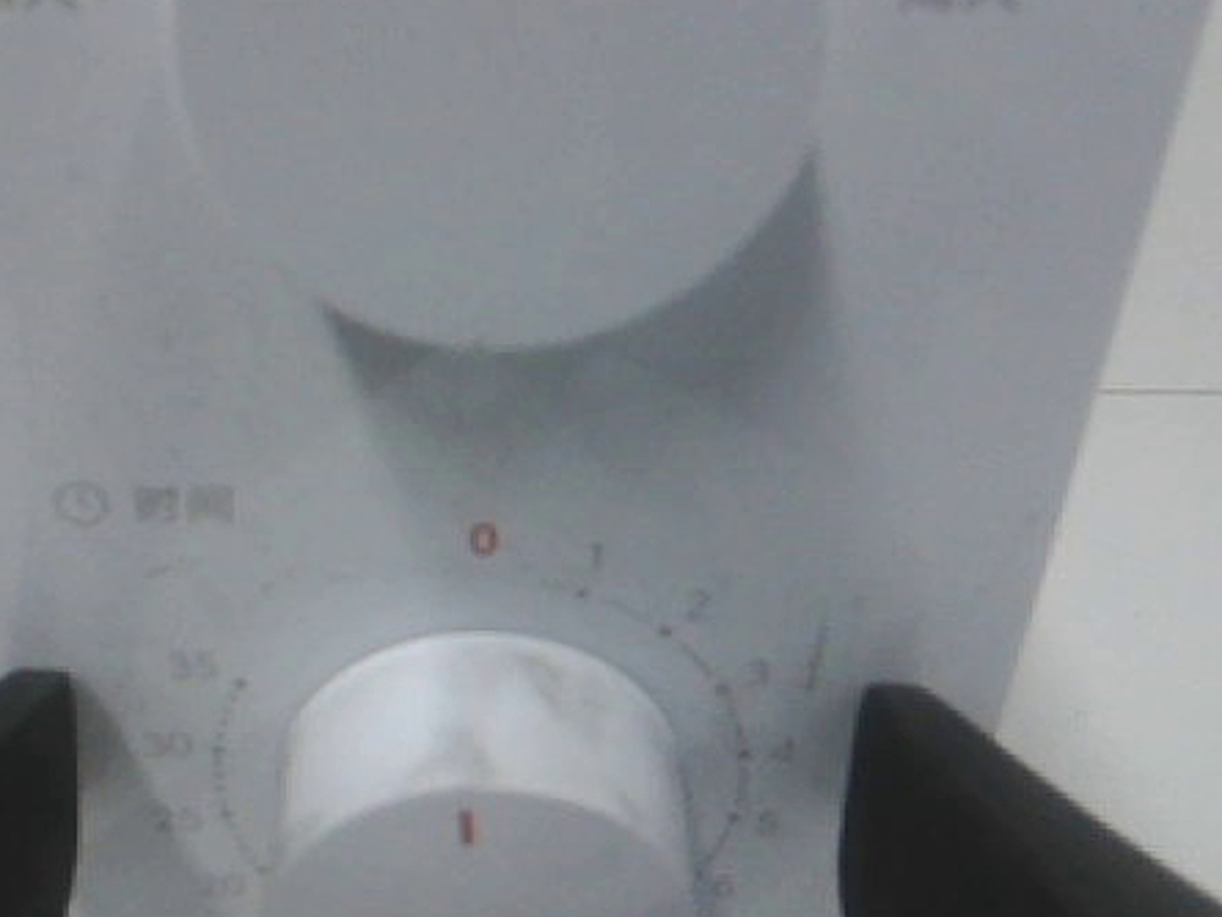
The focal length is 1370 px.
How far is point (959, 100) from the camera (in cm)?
9.3
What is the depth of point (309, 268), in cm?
8.2
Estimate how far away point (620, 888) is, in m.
0.11
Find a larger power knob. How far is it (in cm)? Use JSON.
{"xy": [502, 56], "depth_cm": 7.5}
